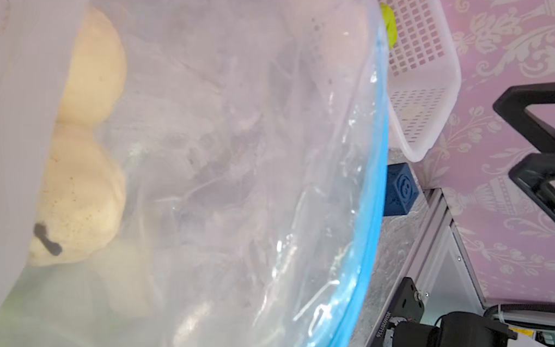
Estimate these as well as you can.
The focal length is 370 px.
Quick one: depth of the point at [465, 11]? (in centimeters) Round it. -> It's 58 centimeters away.
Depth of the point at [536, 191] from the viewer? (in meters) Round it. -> 0.19 meters, roughly.
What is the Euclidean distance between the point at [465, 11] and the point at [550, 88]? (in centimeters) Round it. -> roughly 44 centimeters
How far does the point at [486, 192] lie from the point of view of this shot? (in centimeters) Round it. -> About 72 centimeters from the camera.
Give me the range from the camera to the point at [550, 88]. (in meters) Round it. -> Roughly 0.21 meters from the viewpoint.
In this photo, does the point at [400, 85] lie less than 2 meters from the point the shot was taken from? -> Yep.
